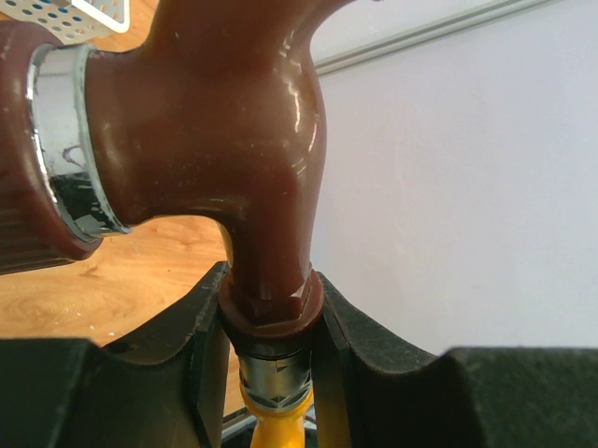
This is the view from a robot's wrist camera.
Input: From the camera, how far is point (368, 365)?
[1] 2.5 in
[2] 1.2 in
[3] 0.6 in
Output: [1] 2.5 in
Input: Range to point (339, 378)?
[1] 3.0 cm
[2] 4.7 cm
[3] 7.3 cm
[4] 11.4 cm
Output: [3] 7.3 cm
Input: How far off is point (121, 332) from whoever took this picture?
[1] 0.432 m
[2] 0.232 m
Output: [1] 0.432 m
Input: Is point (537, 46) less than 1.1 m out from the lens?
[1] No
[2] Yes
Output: [2] Yes
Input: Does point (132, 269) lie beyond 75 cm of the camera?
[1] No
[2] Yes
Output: [1] No
